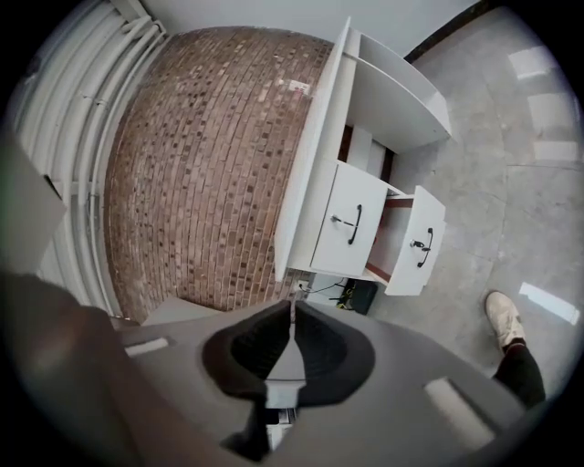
**Question:** Camera-to-open drawer at pixel x=418, y=243 range? [cm]
**Answer:** 27.9cm

**Question:** Tell me the distance from the viewpoint to the surface at x=238, y=202. [cm]
**Answer:** 88.2cm

**Question:** Range to the surface at x=238, y=273? [cm]
**Answer:** 98.2cm

**Question:** How far does the surface at x=380, y=212 lie from the point of view of this shot? [cm]
**Answer:** 38.5cm

